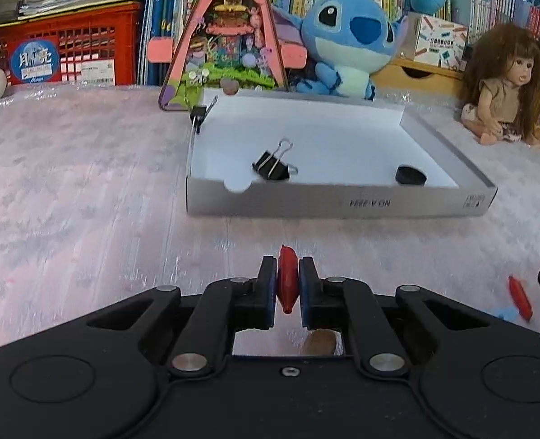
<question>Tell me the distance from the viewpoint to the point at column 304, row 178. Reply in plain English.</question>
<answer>Around 31.9 cm.</answer>
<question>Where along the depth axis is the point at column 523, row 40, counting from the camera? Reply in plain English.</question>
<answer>I'd estimate 40.9 cm.</answer>
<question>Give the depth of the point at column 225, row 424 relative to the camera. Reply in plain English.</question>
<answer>Looks like 4.8 cm.</answer>
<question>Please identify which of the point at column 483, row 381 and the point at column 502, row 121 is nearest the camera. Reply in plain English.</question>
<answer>The point at column 483, row 381 is closer.</answer>
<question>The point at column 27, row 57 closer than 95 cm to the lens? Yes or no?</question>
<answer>yes</answer>
